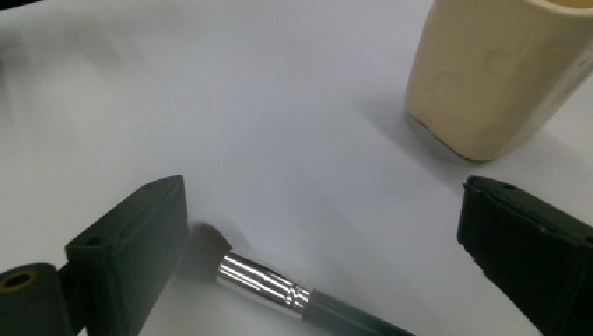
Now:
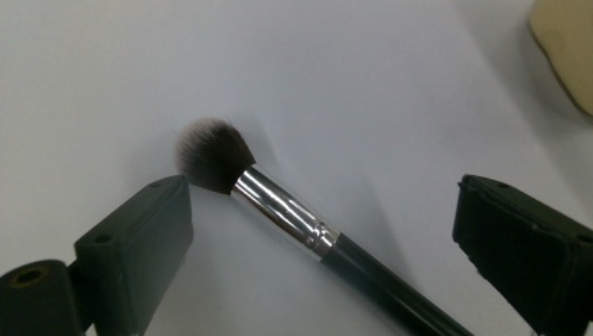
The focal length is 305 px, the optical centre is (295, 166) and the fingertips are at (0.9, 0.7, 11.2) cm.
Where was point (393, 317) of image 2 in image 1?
out of view
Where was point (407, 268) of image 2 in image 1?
[377, 308]
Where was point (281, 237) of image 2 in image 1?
[264, 306]
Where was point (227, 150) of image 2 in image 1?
[208, 242]
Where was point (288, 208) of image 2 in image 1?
[265, 277]
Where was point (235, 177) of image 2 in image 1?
[218, 262]
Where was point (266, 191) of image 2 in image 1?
[245, 267]
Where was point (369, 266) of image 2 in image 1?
[345, 311]
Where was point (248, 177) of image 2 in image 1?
[228, 260]
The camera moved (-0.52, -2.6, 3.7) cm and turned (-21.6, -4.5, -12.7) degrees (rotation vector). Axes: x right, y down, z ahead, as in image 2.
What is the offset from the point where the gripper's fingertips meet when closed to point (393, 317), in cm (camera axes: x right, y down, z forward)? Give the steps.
Match in image 1: out of view, so can't triangulate
Depth by eye ≈ 12.9 cm
Right of the camera = (x - centre x) · depth / focal length = (393 - 295) · 12.9 / 305 = 4.1 cm
Down from the camera = (y - centre y) · depth / focal length = (317 - 166) · 12.9 / 305 = 6.4 cm
From the fingertips = (right, down, depth) - fingertips = (4.1, 6.4, 12.9) - (0.9, 0.7, 11.2) = (3.2, 5.7, 1.7) cm
If I closed now, would that point be between the fingertips? no
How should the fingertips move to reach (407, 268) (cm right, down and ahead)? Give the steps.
Match in image 1: (377, 308)
Lens distortion: small
Without the rotation = (377, 308) rotated by (21.6, 4.5, 12.7) degrees = (375, 202)
Disparity in y = 202 - 268 = -66 px
Pixels from centre = 202 - 166 = 36 px
Depth = (focal length · move down - pixels from centre · move ahead) / disparity = (305 · (-2.6) - 36 · 3.7) / (-66) = (-793 - 133.2) / (-66) = -926.2 / (-66) = 14.0 cm
Right of the camera = (x - centre x) · depth / focal length = (407 - 295) · 14.0 / 305 = 5.1 cm
Down from the camera = (y - centre y) · depth / focal length = (268 - 166) · 14.0 / 305 = 4.7 cm
From the fingertips = (right, down, depth) - fingertips = (5.1, 4.7, 14.0) - (0.9, 0.7, 11.2) = (4.2, 4.0, 2.8) cm
If I closed now, would that point be between the fingertips? no
